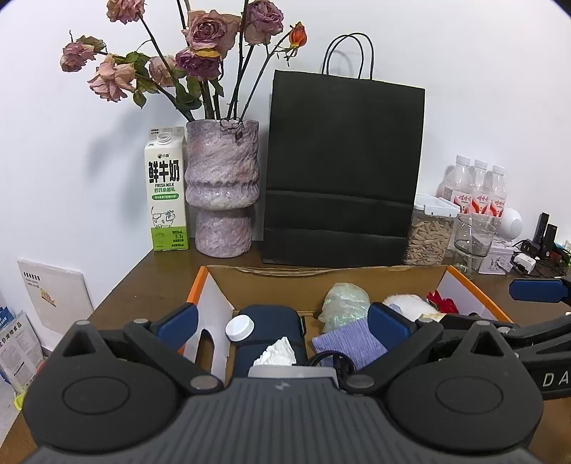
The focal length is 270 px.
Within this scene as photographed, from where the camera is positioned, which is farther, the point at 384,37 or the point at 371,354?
the point at 384,37

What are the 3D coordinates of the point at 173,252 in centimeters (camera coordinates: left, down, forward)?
(21.2, 2.6, 48.6)

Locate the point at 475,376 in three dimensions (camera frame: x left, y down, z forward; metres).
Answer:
(-0.052, 0.037, 0.051)

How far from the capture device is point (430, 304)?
0.285m

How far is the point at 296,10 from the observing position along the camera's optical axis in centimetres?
38.8

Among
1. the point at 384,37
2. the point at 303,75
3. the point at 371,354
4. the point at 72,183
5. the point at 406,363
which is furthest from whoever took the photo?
the point at 72,183

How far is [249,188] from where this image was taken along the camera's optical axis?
0.445 meters

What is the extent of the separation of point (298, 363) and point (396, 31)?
61.2cm

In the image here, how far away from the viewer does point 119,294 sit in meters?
0.344

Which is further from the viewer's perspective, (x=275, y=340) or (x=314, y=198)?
(x=314, y=198)

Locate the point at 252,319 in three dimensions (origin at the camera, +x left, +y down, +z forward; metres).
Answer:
(0.033, 0.087, 0.278)

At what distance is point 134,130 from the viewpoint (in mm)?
497

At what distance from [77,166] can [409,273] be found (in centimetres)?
76.7

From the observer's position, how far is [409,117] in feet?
1.192

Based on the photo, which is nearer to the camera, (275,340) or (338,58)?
(275,340)

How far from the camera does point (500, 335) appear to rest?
70mm

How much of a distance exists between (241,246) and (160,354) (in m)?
0.415

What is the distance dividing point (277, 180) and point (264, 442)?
1.328ft

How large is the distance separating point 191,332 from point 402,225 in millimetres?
405

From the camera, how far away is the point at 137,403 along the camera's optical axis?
46 millimetres

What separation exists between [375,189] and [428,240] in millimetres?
154

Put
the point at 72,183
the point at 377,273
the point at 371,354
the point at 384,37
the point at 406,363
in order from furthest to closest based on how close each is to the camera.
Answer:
the point at 72,183 → the point at 384,37 → the point at 377,273 → the point at 371,354 → the point at 406,363

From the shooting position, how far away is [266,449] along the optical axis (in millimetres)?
39
